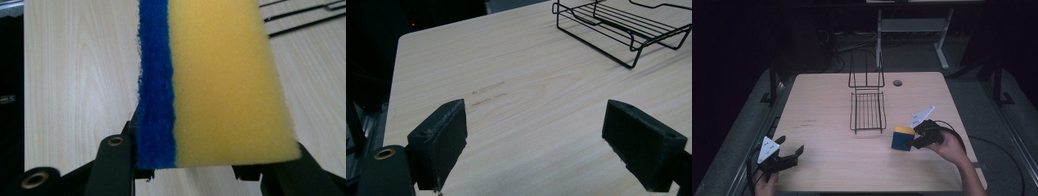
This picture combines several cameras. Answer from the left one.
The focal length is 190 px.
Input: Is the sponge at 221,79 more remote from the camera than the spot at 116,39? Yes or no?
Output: no
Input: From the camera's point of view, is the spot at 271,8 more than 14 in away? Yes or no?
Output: no
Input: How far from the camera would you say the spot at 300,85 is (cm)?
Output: 19.2 cm
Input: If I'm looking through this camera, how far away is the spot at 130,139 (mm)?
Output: 80 mm
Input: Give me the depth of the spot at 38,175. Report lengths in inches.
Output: 2.4 in
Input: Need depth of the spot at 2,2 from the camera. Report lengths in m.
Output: 1.220 m
